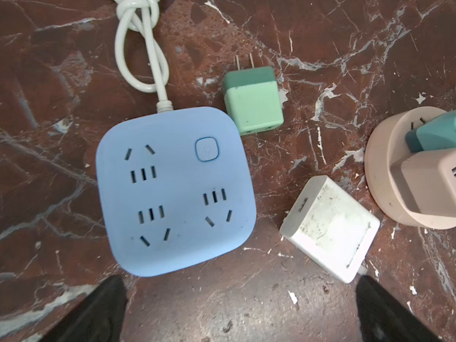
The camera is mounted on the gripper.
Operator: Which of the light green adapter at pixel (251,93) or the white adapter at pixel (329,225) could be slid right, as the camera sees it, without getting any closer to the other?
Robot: The white adapter.
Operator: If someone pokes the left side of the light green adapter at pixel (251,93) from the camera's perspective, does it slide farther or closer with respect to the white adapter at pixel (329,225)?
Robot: Closer.
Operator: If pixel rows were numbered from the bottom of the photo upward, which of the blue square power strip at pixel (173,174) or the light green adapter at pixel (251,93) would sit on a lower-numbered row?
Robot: The blue square power strip.
